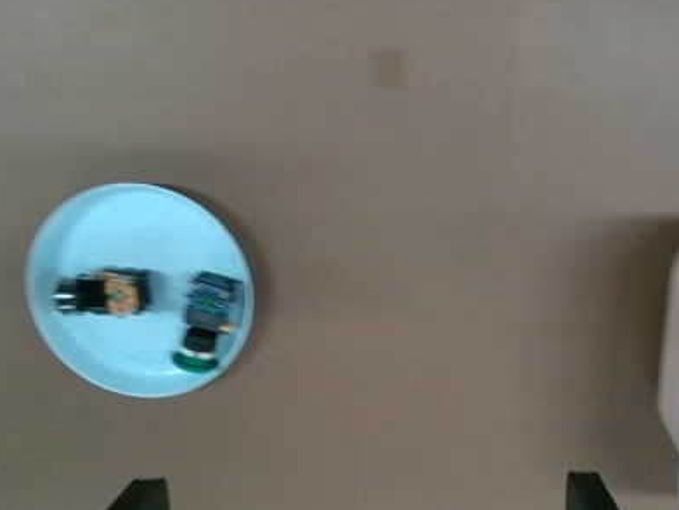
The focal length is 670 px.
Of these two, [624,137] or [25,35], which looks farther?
[25,35]

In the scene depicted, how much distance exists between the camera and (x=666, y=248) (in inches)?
20.95

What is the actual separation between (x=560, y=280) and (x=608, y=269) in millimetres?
41

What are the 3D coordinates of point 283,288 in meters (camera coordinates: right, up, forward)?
(-0.046, -0.028, 0.582)

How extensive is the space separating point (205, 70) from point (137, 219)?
5.38 inches

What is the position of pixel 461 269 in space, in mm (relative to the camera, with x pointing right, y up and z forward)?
(103, -12, 559)

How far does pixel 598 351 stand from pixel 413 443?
0.18m

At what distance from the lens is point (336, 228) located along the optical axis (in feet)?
1.85

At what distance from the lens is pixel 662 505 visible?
0.59 m

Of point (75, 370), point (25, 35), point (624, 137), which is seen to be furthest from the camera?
point (75, 370)

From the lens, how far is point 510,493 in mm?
602

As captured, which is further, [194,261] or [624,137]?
[194,261]

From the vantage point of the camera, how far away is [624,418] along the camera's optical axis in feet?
1.88

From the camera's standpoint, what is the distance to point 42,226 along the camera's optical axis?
1.904 feet

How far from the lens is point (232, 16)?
532mm

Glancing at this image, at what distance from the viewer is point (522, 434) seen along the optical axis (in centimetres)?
58.7

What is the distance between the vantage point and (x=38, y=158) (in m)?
0.58

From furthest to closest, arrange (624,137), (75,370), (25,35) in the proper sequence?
(75,370)
(25,35)
(624,137)

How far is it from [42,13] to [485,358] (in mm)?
458

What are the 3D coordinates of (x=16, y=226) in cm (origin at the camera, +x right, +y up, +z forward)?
(-27.1, 2.5, 59.7)

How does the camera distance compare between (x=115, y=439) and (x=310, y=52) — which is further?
(x=115, y=439)

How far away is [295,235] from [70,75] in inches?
8.69

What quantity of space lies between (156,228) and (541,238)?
0.32m
